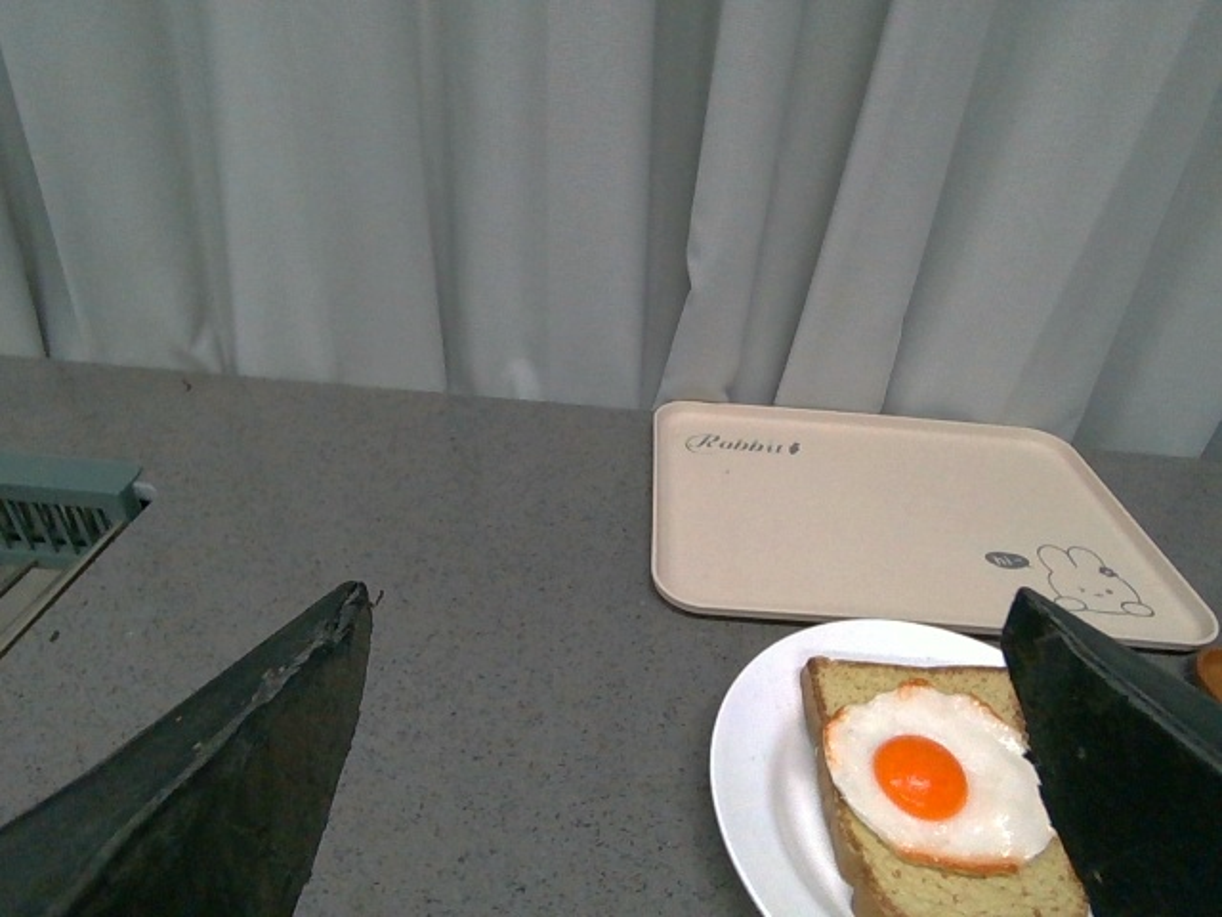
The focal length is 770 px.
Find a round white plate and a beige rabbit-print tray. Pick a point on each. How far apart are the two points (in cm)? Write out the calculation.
Round white plate: at (760, 759), depth ≈ 37.6 cm
Beige rabbit-print tray: at (791, 514), depth ≈ 58.5 cm
Offset across the image ≈ 12.6 cm
Depth offset = 58.5 - 37.6 = 20.9 cm
Total distance = √(offset across the image² + depth offset²) = √(12.6² + 20.9²) = 24.4 cm
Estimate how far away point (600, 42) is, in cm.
54.0
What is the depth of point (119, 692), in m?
0.41
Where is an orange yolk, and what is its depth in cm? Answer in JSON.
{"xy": [923, 778], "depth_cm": 35.5}
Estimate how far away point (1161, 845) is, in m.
0.07
